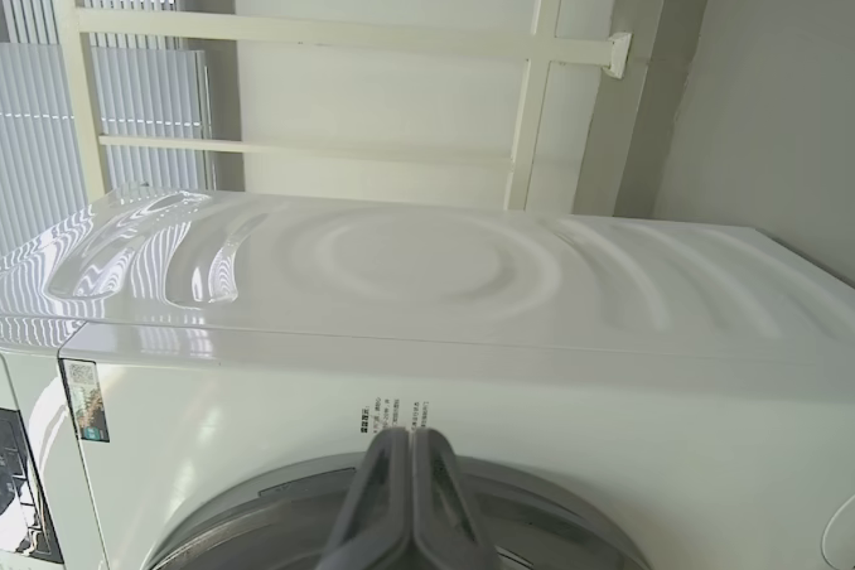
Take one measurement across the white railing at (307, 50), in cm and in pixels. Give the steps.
Physical span ≈ 91.6 cm
Edge pixels: (61, 50), (627, 50)
Apparent span = 627 − 61 = 566 px
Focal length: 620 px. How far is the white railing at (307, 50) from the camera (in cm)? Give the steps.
Distance from the camera = focal length × physical span ÷ apparent span = 620 × 91.6 ÷ 566 = 100.3 cm
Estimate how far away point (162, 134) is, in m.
1.115
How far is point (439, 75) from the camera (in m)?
1.075
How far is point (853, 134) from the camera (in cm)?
60.9
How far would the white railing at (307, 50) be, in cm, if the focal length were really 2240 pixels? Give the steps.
Distance from the camera = focal length × physical span ÷ apparent span = 2240 × 91.6 ÷ 566 = 362.5 cm
